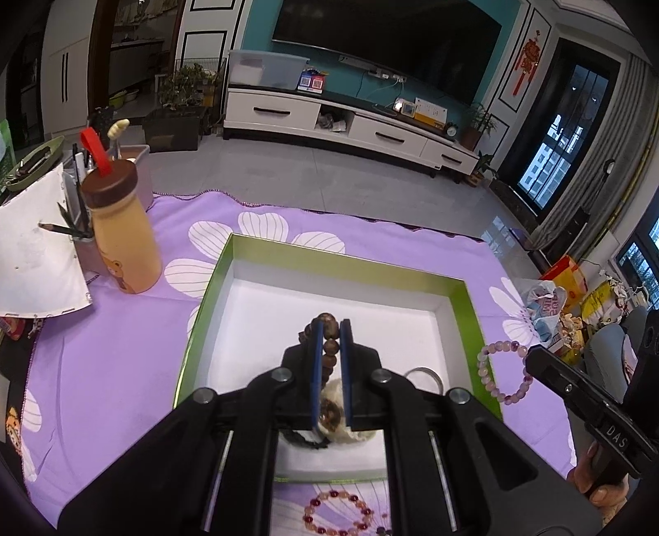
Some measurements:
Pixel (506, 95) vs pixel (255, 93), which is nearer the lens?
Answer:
Pixel (255, 93)
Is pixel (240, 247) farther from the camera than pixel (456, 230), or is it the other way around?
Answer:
Pixel (456, 230)
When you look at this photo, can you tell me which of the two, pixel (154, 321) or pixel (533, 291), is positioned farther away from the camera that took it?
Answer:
Pixel (533, 291)
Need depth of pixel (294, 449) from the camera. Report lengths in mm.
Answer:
Approx. 178 mm
